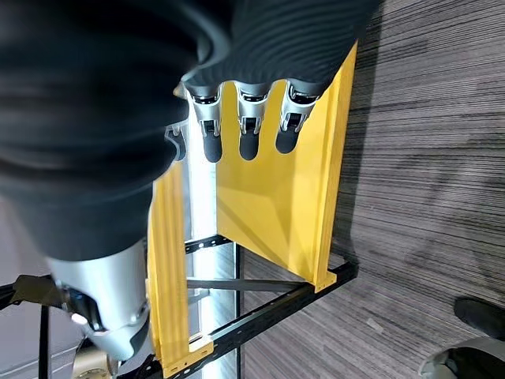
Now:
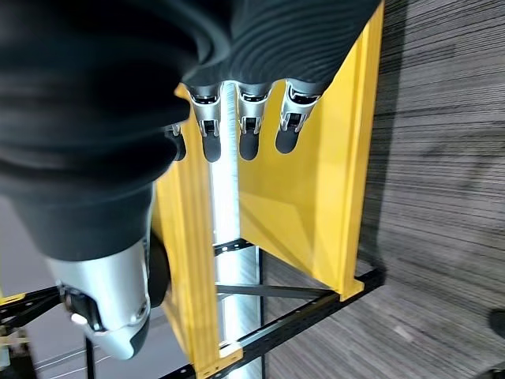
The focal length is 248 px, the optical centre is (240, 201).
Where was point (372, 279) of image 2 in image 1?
[345, 271]
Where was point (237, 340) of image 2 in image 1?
[209, 334]
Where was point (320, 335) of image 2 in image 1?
[295, 332]
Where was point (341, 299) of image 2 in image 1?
[315, 291]
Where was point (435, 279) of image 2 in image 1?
[405, 271]
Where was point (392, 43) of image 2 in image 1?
[369, 39]
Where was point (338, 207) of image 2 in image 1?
[314, 197]
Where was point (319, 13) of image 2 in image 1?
on the gripper
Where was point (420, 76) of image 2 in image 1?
[394, 71]
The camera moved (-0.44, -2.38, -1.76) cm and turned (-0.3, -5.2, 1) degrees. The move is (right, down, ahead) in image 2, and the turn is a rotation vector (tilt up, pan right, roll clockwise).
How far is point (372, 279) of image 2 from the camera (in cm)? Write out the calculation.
Match in image 1: (345, 271)
Lens distortion: small
Without the rotation = (345, 271) rotated by (0.3, 5.2, -1) degrees = (374, 271)
Disparity in y = 271 − 279 = -8 px, too small to triangulate
Depth by eye ≈ 57.3 cm
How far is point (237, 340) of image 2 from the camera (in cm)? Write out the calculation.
Match in image 1: (209, 334)
Lens distortion: small
Without the rotation = (209, 334) rotated by (0.3, 5.2, -1) degrees = (234, 332)
Disparity in y = 332 − 340 = -8 px, too small to triangulate
Depth by eye ≈ 40.2 cm
